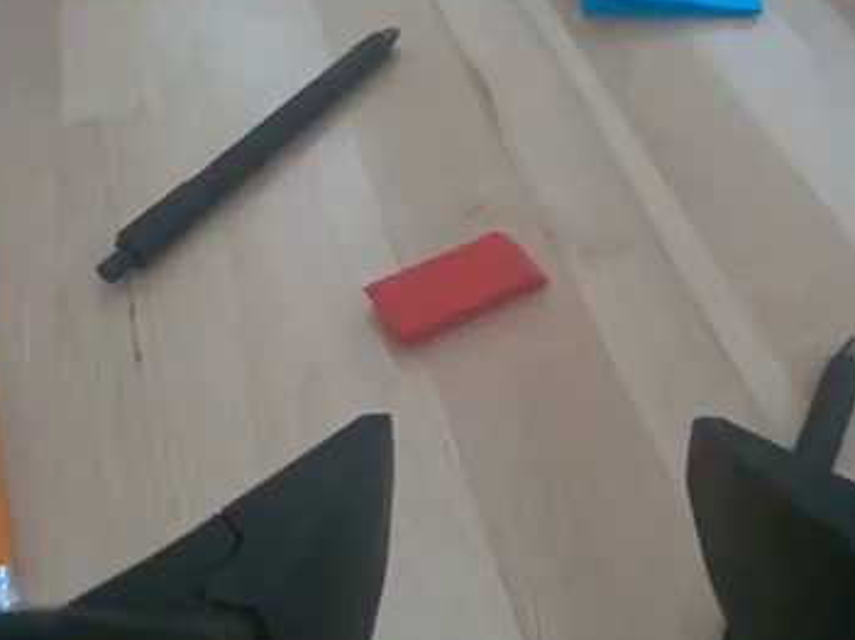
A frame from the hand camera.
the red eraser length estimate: 1.8 in
